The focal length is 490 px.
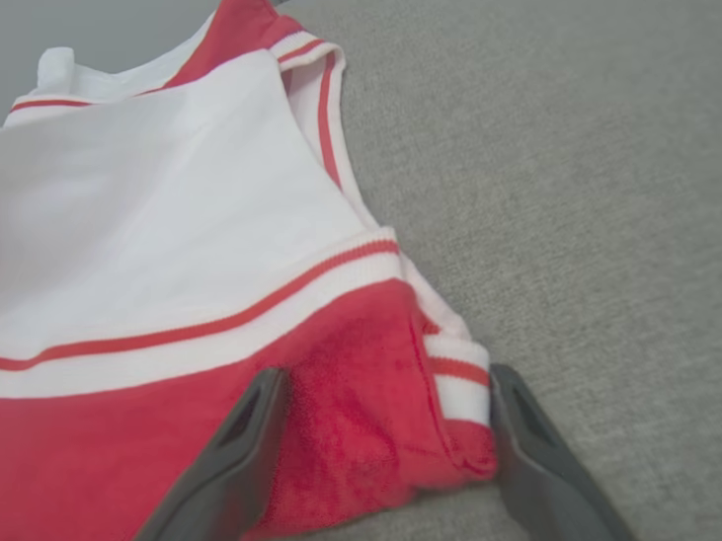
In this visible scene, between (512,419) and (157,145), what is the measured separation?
5.59 inches

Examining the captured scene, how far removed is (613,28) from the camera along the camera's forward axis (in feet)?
0.485

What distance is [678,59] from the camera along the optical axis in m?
0.131

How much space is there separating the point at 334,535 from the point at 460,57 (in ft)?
0.488

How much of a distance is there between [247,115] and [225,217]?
4.1 cm

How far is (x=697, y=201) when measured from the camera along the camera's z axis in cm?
10.4

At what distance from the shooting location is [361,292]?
103 mm

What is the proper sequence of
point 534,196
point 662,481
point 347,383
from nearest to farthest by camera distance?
point 662,481 → point 347,383 → point 534,196

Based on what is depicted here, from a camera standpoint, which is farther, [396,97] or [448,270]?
[396,97]

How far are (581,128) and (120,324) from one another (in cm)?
13.0

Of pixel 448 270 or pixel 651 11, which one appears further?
pixel 651 11

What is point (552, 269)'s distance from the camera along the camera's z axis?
4.21 inches

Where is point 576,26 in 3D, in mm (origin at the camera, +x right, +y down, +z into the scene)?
(66, -74, 155)

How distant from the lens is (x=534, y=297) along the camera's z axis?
104mm

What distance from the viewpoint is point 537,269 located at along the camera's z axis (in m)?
0.108

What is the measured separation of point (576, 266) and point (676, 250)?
20 millimetres

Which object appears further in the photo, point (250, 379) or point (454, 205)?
point (454, 205)

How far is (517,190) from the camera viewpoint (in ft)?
0.406

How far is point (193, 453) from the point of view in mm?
103

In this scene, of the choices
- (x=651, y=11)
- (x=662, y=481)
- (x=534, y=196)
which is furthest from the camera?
(x=651, y=11)

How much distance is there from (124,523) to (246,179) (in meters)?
0.095

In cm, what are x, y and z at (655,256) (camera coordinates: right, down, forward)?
(6.1, -0.3, 10.0)

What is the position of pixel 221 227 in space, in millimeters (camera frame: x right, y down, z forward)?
(-38, -12, 139)
